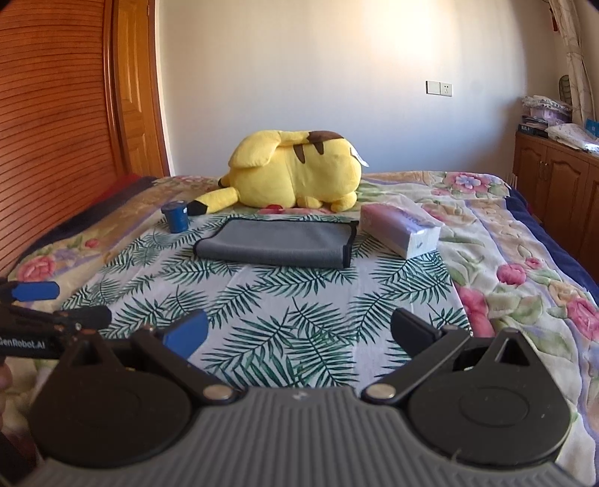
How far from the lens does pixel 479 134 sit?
4.518 ft

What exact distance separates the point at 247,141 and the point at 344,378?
0.653 metres

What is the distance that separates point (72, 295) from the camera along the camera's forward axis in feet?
1.393

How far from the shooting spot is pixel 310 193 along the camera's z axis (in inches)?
29.30

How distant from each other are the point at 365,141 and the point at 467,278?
1.351 m

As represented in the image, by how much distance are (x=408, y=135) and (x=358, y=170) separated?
1051 millimetres

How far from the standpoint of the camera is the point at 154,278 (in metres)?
0.433

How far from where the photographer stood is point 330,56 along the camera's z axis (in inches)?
53.98

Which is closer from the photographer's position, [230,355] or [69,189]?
[230,355]

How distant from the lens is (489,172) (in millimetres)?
1468

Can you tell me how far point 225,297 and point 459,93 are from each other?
5.645 ft

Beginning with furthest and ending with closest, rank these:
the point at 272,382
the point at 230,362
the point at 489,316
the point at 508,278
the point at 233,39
the point at 233,39
the point at 508,278
the point at 489,316
the point at 230,362
the point at 272,382

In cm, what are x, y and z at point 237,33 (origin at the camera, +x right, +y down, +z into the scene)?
(-40.9, -136.4, 137.3)

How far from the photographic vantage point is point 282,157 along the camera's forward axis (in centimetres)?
73.3

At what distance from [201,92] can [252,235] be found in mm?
1577

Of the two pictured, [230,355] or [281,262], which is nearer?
[230,355]

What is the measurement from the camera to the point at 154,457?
3.4cm

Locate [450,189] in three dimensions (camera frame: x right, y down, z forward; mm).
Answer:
(512, -190, 833)

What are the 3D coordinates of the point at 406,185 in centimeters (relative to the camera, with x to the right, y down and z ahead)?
(35.9, -20.3, 88.1)

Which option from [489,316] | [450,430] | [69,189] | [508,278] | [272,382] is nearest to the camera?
[450,430]

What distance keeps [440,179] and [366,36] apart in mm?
1074

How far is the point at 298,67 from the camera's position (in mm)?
1439

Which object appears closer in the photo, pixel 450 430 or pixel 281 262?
pixel 450 430
